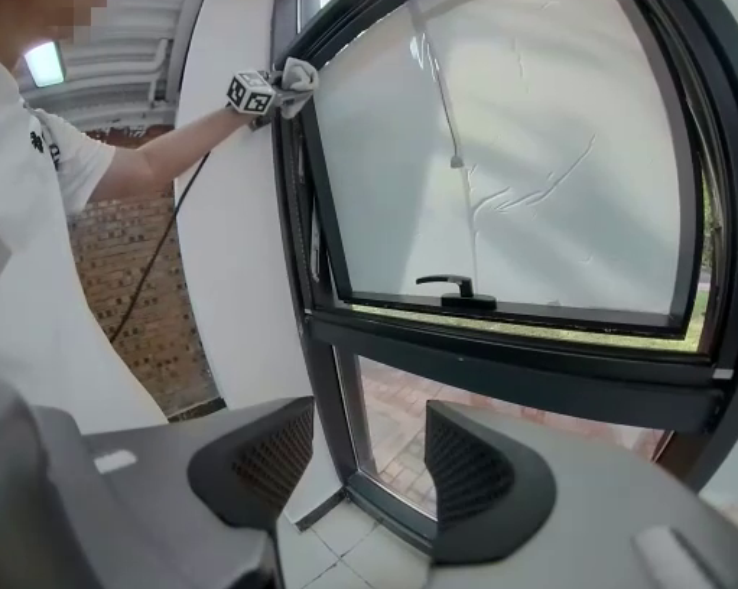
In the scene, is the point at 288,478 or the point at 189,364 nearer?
the point at 288,478

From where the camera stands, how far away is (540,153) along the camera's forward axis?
25.4 cm

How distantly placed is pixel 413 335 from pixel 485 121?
0.40m

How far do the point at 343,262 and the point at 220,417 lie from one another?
1.955 feet

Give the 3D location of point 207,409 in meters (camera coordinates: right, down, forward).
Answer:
(-1.273, 0.896, 1.378)

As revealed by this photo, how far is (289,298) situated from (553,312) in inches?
24.79

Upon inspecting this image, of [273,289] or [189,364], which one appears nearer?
[273,289]

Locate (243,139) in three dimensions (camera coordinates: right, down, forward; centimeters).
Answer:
(-34.8, -42.7, 48.3)

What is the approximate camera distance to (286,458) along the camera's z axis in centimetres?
7.2

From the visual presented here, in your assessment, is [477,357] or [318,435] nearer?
[477,357]

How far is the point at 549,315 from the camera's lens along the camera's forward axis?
29.9 cm

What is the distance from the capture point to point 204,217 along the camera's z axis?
0.46 metres

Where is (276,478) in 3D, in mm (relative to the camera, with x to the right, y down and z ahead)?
(-36, 70, 65)

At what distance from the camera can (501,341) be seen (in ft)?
0.89

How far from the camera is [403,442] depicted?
3.738ft

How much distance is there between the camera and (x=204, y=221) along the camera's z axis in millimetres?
459

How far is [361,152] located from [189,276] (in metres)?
0.52

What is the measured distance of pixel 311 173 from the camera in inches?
21.69

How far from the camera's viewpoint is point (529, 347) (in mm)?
244

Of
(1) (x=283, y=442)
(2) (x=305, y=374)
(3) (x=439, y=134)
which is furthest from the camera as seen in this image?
(2) (x=305, y=374)

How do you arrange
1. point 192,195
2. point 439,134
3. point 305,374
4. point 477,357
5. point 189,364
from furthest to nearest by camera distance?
point 189,364
point 305,374
point 192,195
point 439,134
point 477,357

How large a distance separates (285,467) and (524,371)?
30.6 centimetres

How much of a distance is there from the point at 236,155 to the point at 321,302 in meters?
0.47
